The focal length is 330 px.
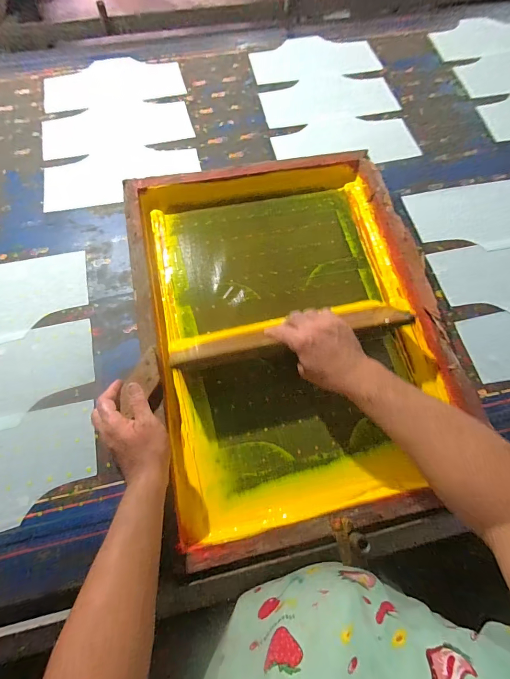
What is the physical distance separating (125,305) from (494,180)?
0.845 metres

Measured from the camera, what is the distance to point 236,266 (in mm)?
668

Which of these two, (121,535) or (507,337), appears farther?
(507,337)

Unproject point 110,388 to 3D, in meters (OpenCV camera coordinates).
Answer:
(-0.209, 0.074, 0.478)

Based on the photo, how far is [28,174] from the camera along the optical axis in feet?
2.456

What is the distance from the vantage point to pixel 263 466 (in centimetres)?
51.5

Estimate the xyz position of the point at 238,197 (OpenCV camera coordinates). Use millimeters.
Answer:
(-37, -305, 752)

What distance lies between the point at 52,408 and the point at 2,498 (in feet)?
0.473

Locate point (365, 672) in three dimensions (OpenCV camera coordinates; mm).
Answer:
(90, 275, 256)

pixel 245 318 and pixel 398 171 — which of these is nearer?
pixel 245 318

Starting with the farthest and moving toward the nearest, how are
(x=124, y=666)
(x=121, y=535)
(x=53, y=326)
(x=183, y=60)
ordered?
(x=183, y=60)
(x=53, y=326)
(x=121, y=535)
(x=124, y=666)

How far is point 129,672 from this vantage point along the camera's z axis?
29.0cm

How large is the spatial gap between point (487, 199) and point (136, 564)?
0.961 meters

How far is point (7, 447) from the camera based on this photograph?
20.26 inches

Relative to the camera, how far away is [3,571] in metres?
0.461

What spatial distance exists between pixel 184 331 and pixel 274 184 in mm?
386

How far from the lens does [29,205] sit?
714 mm

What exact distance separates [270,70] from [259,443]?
0.950m

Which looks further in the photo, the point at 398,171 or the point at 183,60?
the point at 183,60

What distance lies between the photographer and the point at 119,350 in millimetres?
587

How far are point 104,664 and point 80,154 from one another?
0.899m

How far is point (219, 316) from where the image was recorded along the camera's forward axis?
2.040 feet

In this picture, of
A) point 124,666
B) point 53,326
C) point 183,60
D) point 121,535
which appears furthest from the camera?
point 183,60
